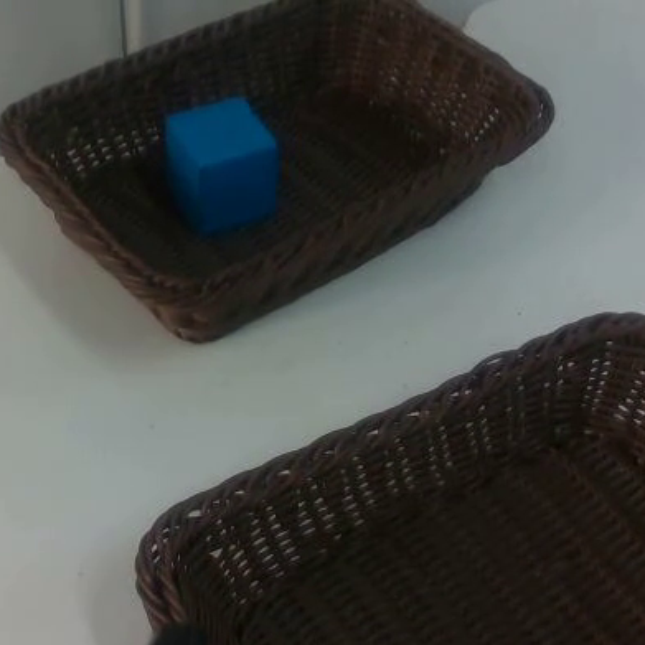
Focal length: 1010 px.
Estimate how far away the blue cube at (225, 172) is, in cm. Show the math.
True span ~ 6.9 cm
Edges: (207, 106), (239, 224)
Apparent span = sqrt((239 - 207)**2 + (224 - 106)**2) = 122 px
Depth = focal length * true span / apparent span = 1010 * 6.9 / 122 = 57.1 cm
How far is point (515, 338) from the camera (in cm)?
57.9
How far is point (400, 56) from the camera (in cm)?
65.9
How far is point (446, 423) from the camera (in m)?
0.47
